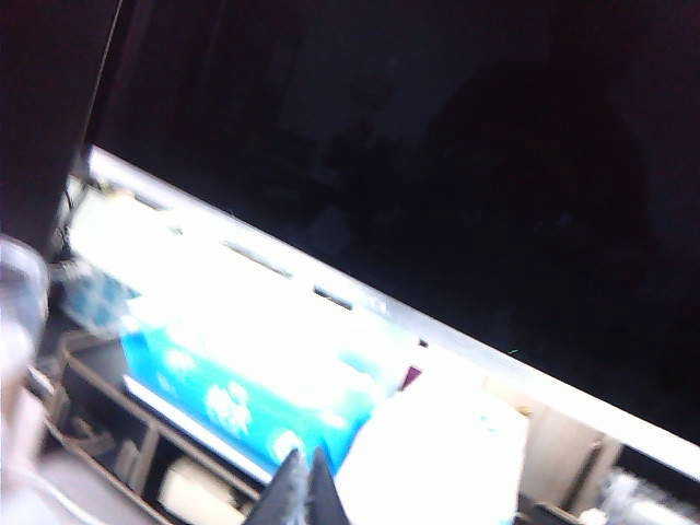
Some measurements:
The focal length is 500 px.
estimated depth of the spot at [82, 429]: 16 inches
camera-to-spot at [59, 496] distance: 16 inches
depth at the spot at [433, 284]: 15 inches
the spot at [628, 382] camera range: 13 inches
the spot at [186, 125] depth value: 17 inches
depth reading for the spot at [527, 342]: 14 inches
